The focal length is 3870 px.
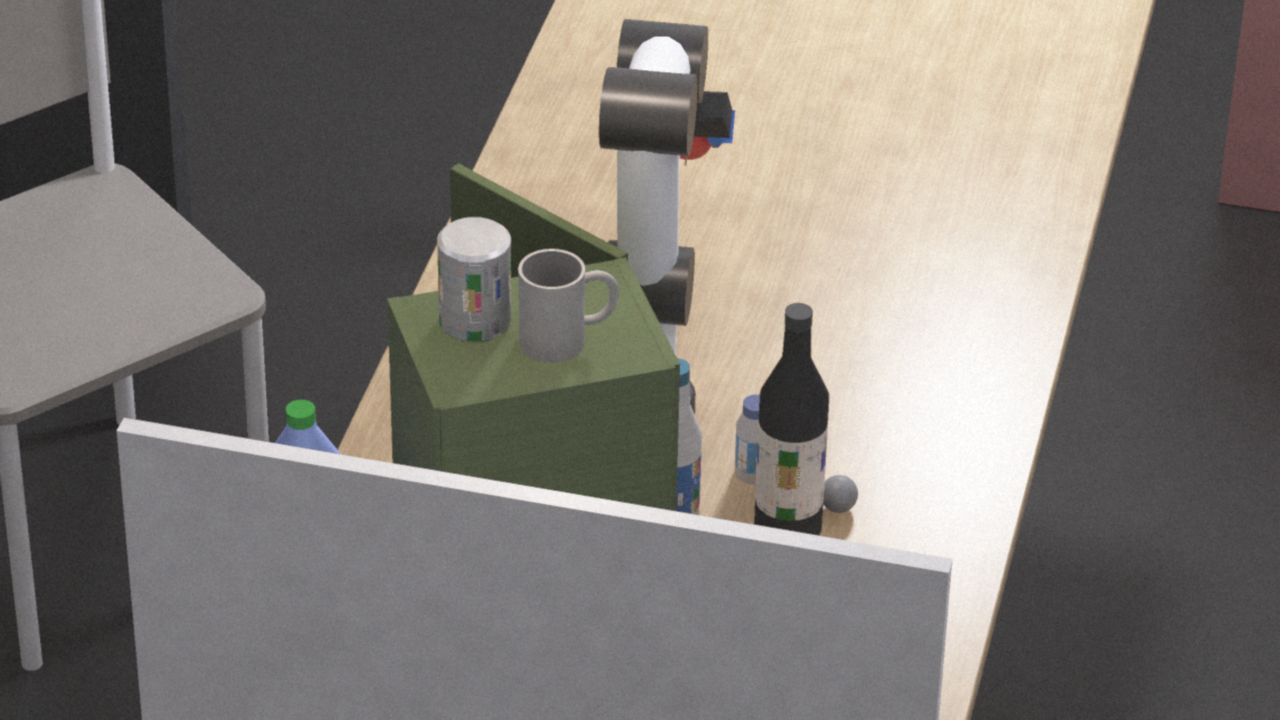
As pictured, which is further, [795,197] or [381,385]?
[795,197]

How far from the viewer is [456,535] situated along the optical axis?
142.16 inches

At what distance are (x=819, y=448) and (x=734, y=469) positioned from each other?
0.20 metres

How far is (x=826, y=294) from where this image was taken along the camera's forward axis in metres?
4.65

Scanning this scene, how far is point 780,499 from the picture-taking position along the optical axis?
424.4 centimetres

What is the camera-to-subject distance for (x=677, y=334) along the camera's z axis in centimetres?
458.6

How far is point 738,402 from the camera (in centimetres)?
448.6

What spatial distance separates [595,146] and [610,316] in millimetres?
936

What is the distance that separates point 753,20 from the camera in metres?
5.12

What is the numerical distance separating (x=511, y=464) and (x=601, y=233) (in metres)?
0.86

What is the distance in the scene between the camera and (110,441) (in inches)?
224.61

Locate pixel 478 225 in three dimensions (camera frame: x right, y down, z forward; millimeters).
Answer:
(-163, -136, 3915)

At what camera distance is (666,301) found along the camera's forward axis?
14.128ft

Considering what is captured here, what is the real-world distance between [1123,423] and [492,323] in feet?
6.71

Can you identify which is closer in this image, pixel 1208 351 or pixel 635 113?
pixel 635 113

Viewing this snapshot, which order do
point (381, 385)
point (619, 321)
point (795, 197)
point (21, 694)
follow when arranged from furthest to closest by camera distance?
point (21, 694) > point (795, 197) > point (381, 385) > point (619, 321)

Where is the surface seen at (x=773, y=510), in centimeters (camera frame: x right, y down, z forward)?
(14.7, 16.6, 425.8)
